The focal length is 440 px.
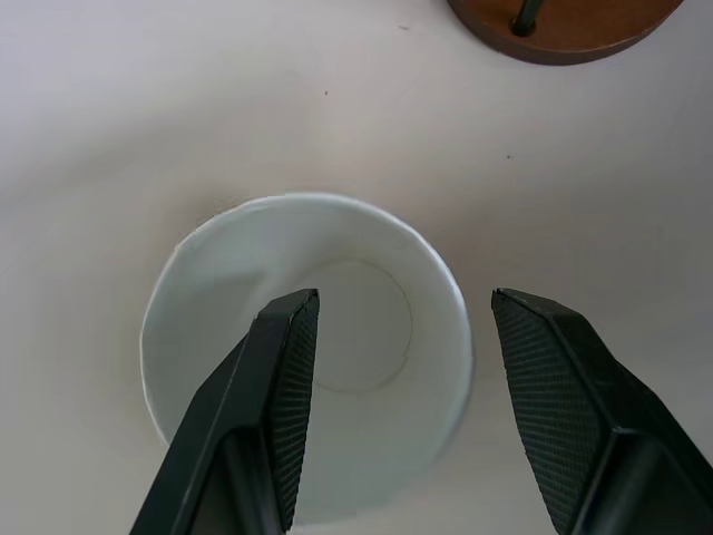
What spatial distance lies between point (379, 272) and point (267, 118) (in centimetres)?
8.6

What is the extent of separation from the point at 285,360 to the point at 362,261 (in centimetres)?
9.3

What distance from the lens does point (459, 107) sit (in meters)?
0.182

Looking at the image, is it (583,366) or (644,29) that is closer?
(583,366)

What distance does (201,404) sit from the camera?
6.3 centimetres

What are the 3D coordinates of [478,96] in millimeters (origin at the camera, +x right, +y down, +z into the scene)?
(50, -72, 182)

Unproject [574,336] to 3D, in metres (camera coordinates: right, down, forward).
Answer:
(0.036, 0.011, 0.072)

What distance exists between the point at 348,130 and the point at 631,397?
0.151m

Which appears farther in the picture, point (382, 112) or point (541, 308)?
point (382, 112)

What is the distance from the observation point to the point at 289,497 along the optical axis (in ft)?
0.233

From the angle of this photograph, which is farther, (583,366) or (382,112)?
(382,112)

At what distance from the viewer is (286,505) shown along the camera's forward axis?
0.231ft

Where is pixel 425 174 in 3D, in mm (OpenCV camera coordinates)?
(28, -39, 181)

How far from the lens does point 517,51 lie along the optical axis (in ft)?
0.581

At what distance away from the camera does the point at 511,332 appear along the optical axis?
9.2 cm

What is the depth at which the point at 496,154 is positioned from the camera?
180mm

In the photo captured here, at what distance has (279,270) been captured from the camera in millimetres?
145

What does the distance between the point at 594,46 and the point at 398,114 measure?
0.080 meters

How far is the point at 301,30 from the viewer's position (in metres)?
0.188

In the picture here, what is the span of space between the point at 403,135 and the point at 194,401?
14.8 cm

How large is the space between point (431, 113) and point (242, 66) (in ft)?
0.277
